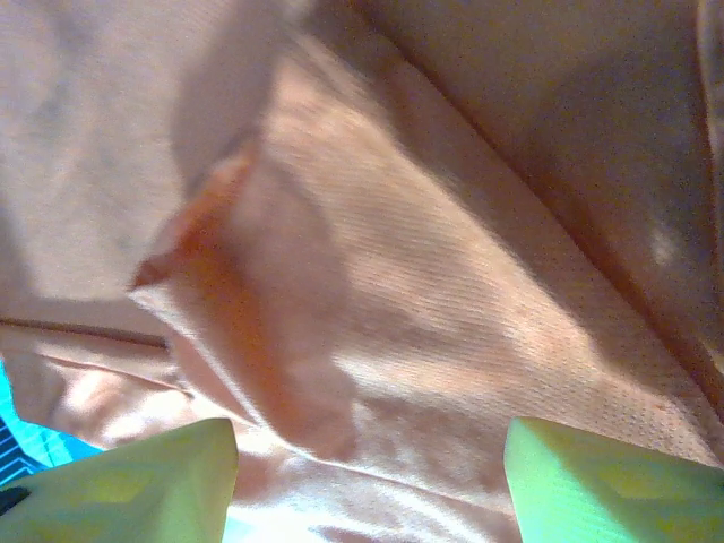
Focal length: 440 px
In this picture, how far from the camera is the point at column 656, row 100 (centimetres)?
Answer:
around 7.1 centimetres
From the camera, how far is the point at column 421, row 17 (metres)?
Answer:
around 0.087 metres
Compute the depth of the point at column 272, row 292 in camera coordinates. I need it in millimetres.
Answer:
around 149 millimetres
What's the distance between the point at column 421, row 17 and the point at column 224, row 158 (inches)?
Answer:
around 2.9 inches
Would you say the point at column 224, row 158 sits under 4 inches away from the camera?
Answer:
no
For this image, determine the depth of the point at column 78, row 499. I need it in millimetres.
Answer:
around 65 millimetres
